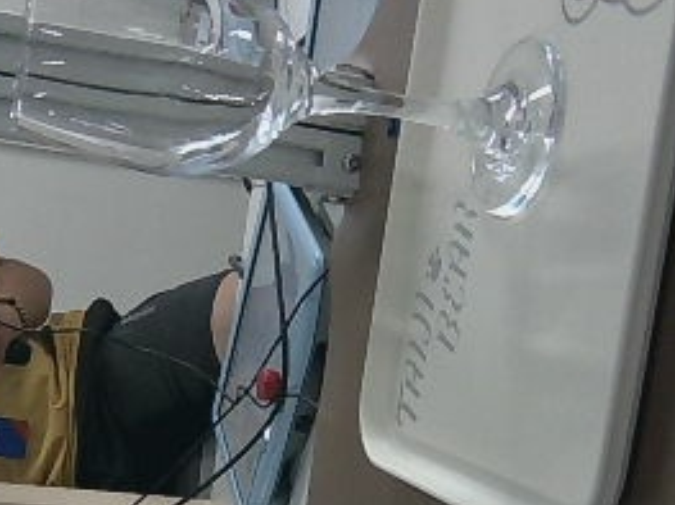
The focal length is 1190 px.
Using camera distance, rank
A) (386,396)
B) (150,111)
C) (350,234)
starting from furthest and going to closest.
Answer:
1. (350,234)
2. (386,396)
3. (150,111)

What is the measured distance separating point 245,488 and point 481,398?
2.168 ft

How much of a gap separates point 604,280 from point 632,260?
0.016 metres

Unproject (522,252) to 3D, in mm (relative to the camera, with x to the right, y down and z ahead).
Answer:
(70, 1, 472)

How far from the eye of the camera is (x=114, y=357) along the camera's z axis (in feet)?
5.160

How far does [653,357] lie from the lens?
1.251 ft

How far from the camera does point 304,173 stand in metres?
0.656

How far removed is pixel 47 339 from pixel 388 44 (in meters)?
1.181

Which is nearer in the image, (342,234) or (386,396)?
(386,396)

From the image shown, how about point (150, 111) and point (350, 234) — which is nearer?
point (150, 111)

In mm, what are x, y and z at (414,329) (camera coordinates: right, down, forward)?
(36, 36, 561)

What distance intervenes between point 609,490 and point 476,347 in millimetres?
131

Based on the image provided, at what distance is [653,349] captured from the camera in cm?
38.2

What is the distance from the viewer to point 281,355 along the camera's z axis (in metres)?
1.030

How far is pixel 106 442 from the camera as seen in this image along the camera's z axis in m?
1.582

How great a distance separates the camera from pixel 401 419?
0.555 meters

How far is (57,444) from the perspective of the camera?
1.611 meters

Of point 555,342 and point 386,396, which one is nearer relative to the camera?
point 555,342

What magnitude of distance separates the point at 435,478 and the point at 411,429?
52mm

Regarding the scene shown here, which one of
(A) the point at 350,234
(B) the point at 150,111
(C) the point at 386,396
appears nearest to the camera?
(B) the point at 150,111

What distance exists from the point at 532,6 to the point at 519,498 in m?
0.198

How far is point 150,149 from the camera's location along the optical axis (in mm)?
438

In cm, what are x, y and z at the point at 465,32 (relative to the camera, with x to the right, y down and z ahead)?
(5.6, -9.7, 55.9)
